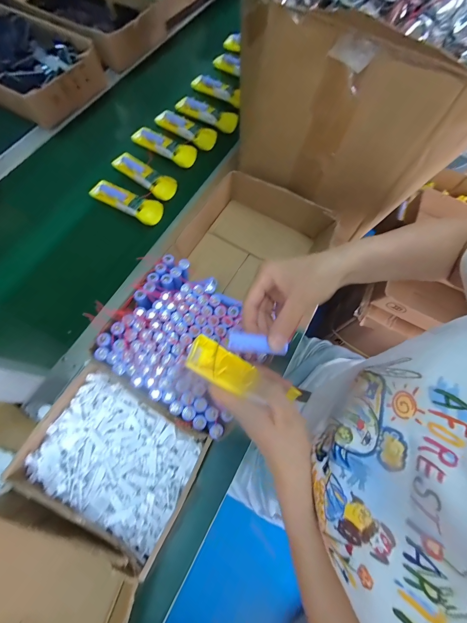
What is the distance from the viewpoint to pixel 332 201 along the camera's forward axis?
484mm

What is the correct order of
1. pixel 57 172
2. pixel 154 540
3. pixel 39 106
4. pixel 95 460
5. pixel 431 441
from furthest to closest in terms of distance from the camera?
1. pixel 57 172
2. pixel 39 106
3. pixel 95 460
4. pixel 154 540
5. pixel 431 441

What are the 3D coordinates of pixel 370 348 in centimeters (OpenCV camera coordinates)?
(44.4, 11.9, 84.2)

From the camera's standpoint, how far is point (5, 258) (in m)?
0.669

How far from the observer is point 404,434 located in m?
0.232

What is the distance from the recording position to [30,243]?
70.2cm

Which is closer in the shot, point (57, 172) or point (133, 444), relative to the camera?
point (133, 444)

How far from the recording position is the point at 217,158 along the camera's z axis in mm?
672

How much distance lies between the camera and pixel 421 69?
0.305m

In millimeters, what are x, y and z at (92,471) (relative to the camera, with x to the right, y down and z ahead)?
(-189, 215, 348)

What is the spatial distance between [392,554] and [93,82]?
0.975m

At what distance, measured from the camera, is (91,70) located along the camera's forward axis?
2.013ft

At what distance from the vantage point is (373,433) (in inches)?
9.93

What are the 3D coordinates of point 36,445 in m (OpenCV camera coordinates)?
(-0.260, 0.177, 0.343)

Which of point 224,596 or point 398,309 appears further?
point 224,596

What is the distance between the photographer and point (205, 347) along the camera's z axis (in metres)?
0.293

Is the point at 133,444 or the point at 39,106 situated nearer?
the point at 133,444

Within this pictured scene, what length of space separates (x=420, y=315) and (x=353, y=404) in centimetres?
49.6

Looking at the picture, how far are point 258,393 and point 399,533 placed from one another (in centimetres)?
15.7

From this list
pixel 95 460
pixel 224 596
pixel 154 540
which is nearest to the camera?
pixel 154 540

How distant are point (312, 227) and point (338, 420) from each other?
1.166 ft

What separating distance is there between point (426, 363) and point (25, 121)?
0.939 meters

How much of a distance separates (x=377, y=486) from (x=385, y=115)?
46.1cm
